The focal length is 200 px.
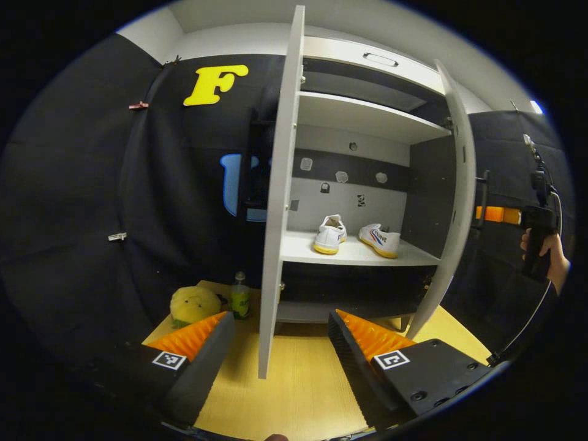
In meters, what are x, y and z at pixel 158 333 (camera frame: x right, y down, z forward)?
(-0.380, 0.371, 0.367)

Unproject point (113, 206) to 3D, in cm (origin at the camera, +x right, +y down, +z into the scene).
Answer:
(-79.8, -7.3, 59.2)

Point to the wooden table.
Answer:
[286, 392]

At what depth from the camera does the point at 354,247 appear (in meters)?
0.545

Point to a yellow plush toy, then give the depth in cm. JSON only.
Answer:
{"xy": [193, 304], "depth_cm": 45.2}

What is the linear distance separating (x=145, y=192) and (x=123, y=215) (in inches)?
6.75

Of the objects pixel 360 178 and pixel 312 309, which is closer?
pixel 312 309

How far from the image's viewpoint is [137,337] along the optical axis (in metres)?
0.623

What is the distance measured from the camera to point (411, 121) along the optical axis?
1.387 feet

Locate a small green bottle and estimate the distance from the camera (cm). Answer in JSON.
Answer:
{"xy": [240, 296], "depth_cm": 58.2}

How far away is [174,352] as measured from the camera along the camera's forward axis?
70mm

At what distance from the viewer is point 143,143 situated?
655mm

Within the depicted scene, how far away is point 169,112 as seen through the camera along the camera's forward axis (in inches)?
26.00

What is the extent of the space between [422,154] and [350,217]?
386 mm

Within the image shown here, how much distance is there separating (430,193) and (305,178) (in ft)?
1.440

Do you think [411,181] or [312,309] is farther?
[411,181]

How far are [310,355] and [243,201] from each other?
66.5cm

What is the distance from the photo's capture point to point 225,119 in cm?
70.8

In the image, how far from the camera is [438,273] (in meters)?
0.419

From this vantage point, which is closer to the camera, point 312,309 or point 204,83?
point 312,309
